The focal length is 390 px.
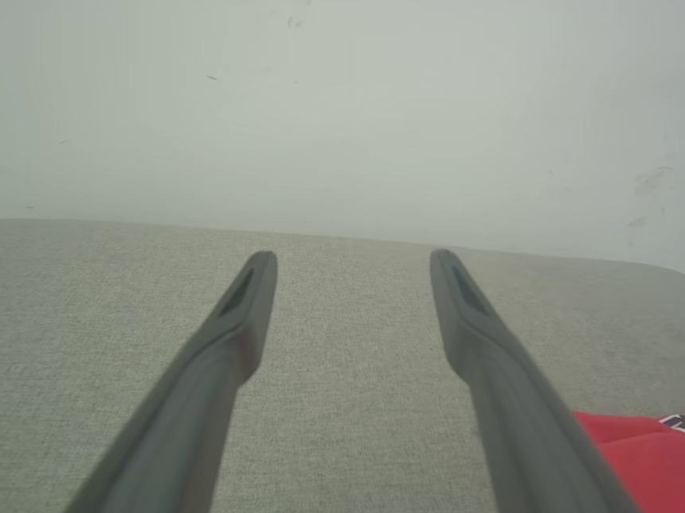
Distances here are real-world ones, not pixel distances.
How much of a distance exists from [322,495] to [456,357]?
0.18 metres

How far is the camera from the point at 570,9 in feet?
1.82

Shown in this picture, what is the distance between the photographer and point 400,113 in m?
0.60

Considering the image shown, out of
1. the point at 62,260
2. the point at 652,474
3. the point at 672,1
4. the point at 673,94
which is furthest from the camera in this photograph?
the point at 673,94

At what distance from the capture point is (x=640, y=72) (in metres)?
0.62

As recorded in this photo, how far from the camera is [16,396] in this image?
0.795 feet

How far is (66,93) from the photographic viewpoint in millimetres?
535

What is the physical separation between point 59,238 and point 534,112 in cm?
69.5

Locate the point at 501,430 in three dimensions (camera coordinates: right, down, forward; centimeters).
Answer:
(2.6, 2.8, 6.3)

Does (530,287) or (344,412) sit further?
(530,287)

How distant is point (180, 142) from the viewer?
58.3 centimetres

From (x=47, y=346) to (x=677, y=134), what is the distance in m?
0.99

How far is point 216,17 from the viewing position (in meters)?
0.51

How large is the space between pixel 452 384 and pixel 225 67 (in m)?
0.51

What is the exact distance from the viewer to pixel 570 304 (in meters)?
0.43

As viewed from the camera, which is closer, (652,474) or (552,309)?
(652,474)

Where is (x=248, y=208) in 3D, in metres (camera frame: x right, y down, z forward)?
(-0.152, -0.079, 0.643)
